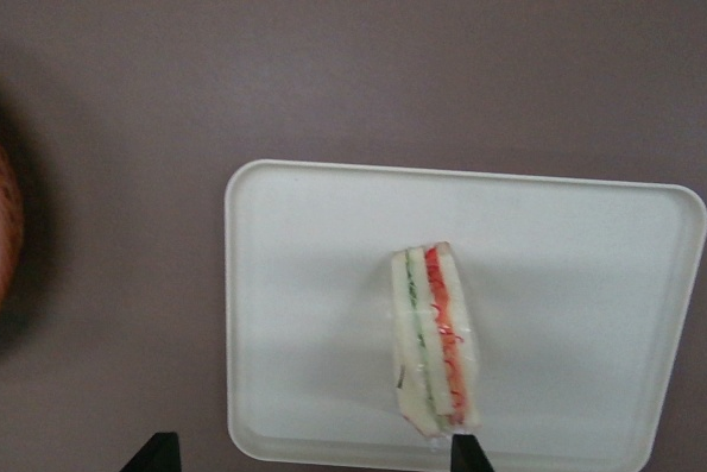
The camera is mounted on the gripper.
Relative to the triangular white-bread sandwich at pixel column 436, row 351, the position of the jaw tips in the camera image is lower.
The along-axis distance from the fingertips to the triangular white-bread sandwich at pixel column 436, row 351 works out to 0.17 metres.
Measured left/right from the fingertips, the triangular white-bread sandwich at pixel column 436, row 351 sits 0.07 metres right.
